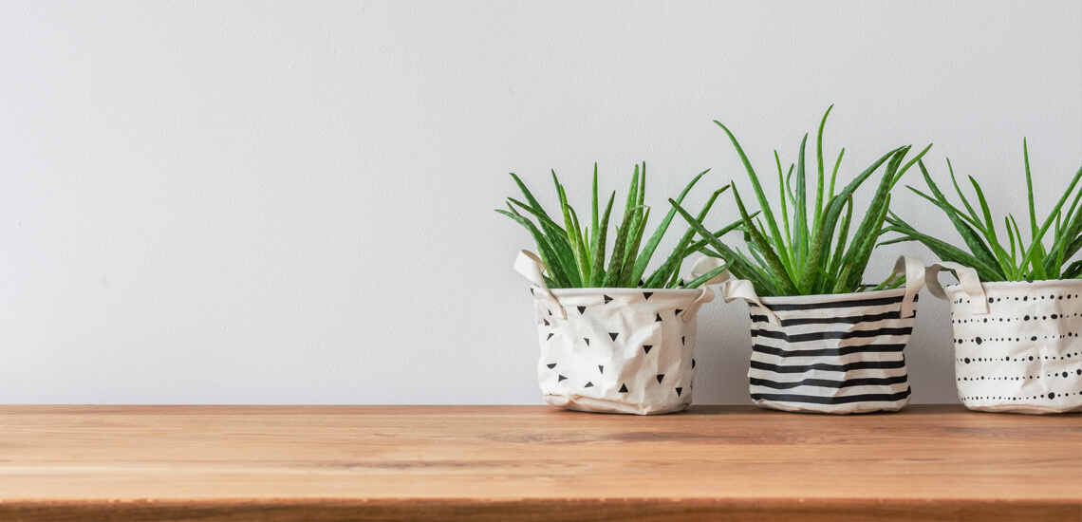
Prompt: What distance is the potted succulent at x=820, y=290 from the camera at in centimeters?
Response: 83.3 centimetres.

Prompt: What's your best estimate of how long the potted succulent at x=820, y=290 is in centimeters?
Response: 25.1 centimetres.

